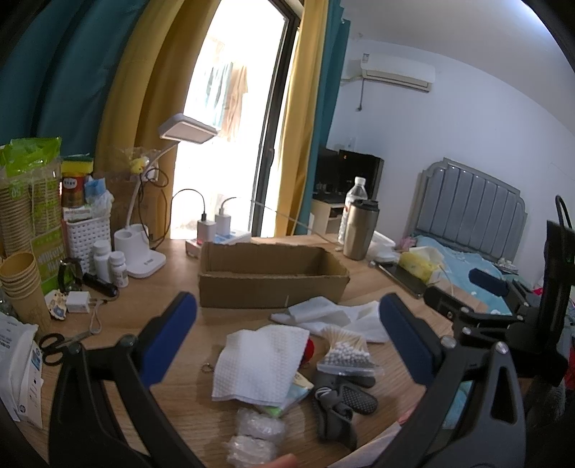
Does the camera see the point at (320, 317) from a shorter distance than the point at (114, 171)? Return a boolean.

true

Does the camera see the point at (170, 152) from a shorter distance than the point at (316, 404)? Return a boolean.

false

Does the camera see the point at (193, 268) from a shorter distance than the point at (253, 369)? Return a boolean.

false

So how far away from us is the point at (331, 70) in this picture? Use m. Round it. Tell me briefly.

Around 1.50 metres.

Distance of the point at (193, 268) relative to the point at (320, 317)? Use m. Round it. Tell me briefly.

I'd say 0.28 metres.

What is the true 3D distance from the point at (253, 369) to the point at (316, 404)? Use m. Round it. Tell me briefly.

Roughly 0.08 metres.

